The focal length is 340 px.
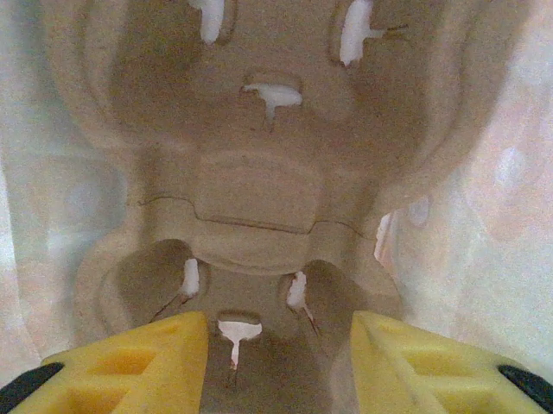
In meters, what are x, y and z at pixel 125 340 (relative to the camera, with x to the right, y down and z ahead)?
(-0.032, 0.029, 0.073)

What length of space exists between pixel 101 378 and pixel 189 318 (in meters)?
0.026

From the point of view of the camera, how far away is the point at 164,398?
6.2 cm

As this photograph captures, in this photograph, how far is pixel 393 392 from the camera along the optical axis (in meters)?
0.062

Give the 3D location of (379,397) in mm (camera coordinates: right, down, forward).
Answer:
(22, 40, 70)

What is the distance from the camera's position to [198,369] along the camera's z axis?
3.37 inches

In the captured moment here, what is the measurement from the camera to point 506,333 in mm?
198

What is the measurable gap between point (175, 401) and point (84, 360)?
20mm

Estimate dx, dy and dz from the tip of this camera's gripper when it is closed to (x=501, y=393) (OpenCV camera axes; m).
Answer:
(0.036, -0.002, -0.038)

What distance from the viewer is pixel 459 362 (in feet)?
0.220

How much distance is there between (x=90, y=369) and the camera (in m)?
0.063

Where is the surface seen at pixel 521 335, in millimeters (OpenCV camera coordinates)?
(146, 77, 199)

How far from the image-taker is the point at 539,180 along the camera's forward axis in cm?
14.6

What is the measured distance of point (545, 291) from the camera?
180 millimetres

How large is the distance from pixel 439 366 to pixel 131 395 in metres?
0.061

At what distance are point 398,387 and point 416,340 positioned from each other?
0.016 metres

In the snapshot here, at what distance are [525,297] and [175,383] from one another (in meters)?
0.195

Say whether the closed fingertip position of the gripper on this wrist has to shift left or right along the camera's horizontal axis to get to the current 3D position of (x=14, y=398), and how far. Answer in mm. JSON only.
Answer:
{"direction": "left", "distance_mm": 44}

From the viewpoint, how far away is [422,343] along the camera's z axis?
72mm

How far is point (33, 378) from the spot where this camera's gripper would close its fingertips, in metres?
0.056
